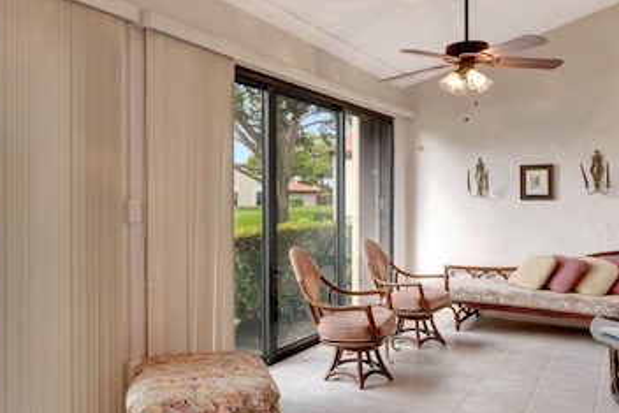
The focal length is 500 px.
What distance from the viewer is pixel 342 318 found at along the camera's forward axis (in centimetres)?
378

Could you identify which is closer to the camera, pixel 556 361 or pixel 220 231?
pixel 220 231

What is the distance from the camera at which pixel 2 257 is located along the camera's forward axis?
2.16 metres

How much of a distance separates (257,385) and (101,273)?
1014 millimetres

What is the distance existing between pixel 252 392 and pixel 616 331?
2474mm

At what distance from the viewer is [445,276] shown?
18.3 feet

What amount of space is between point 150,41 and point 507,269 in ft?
15.1

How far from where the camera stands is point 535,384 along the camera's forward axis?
12.5 feet

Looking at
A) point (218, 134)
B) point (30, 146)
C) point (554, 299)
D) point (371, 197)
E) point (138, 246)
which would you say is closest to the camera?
point (30, 146)

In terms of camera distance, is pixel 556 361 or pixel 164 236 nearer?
pixel 164 236

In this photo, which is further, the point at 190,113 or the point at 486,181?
the point at 486,181

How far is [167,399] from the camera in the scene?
7.19ft

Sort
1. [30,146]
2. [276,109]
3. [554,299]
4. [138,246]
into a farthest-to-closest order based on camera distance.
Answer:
[554,299], [276,109], [138,246], [30,146]

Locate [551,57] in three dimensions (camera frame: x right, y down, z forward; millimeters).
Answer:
(2628, -1635, 5608)

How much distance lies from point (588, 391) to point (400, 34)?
11.0ft

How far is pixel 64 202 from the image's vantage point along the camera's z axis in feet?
7.89

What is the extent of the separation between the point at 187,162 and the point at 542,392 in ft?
9.61

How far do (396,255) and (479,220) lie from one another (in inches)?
41.9

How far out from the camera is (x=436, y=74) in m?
6.17

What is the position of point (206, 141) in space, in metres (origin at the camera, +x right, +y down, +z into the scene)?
(-0.69, -0.43, 3.27)

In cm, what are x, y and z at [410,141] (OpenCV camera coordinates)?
(129, -84, 651)

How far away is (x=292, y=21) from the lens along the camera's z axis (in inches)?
159

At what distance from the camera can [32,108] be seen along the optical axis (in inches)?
89.2
